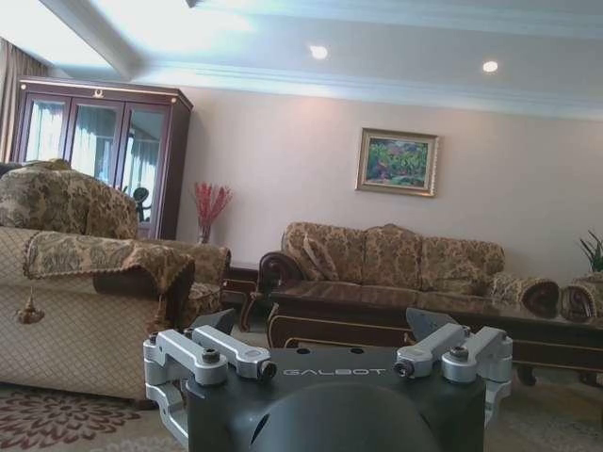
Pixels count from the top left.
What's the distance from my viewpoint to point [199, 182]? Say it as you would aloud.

three hundred sixty-six centimetres

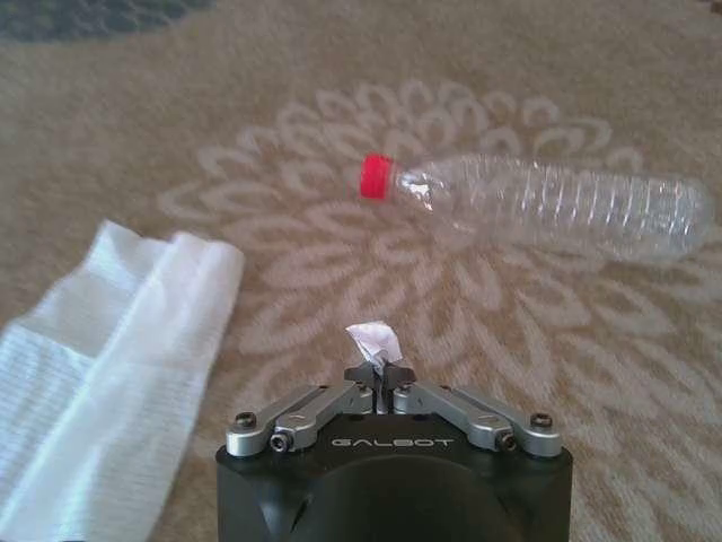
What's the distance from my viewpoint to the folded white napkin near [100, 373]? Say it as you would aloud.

twenty-four centimetres

